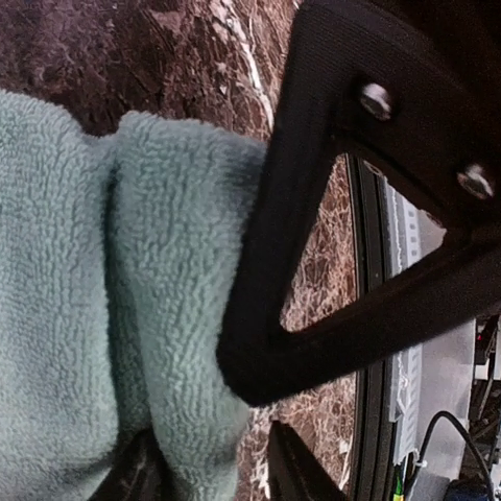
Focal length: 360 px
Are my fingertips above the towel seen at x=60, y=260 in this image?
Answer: no
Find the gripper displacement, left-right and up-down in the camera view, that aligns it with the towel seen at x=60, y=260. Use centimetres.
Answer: left: 3.6cm, up: 5.4cm
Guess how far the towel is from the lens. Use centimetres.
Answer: 7.6cm
